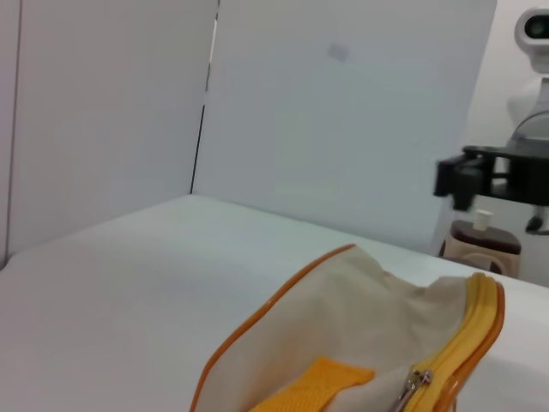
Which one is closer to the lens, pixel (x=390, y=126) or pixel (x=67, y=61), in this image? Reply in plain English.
Pixel (x=67, y=61) sits closer.

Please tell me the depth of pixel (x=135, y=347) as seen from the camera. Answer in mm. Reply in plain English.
Maybe 415mm.

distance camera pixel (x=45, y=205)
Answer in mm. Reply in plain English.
Looks like 564mm.

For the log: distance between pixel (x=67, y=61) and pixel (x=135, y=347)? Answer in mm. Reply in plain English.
They're about 307mm apart.

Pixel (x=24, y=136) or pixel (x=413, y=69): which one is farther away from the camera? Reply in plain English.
Pixel (x=413, y=69) is deeper.

